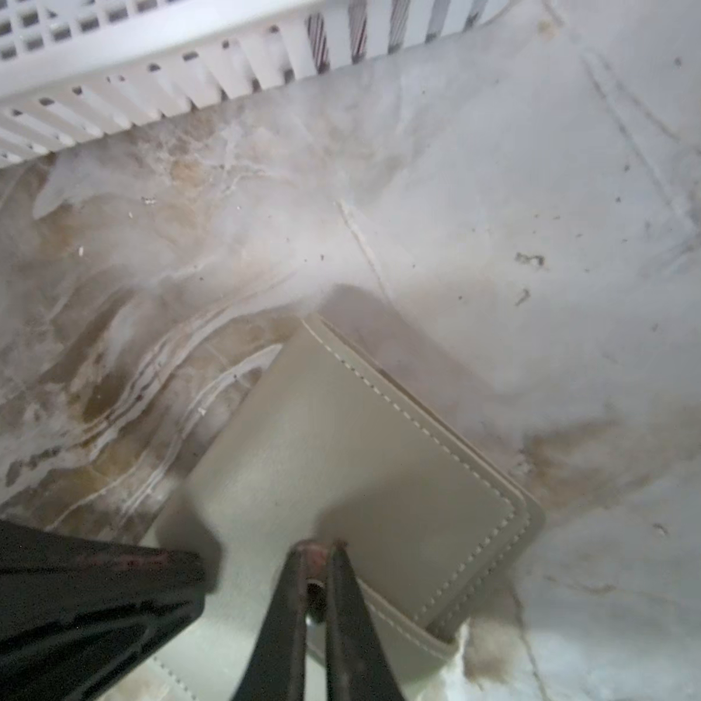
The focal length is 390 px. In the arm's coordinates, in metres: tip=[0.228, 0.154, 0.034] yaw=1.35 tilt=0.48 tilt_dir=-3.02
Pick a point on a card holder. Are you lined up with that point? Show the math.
Card holder: pixel (360, 474)
Where the gripper would land: (333, 528)
Offset right in the picture ~ 0.009 m
Offset up in the picture ~ 0.020 m
Picture right, in the arm's axes = (cos(yaw), sin(yaw)) = (cos(1.35), sin(1.35)) = (0.219, 0.976)
Picture up, in the arm's axes = (-sin(yaw), cos(yaw)) = (-0.976, 0.219)
Move = offset right * picture right + offset up * picture up = 0.009 * (0.219, 0.976) + 0.020 * (-0.976, 0.219) = (-0.018, 0.013) m
Goal = tip + move = (0.228, 0.154) + (-0.018, 0.013) = (0.210, 0.167) m
Length of the move = sqrt((-0.018)**2 + 0.013**2) = 0.022 m
Lined up (within 0.02 m)? 0.022 >= 0.02, so no
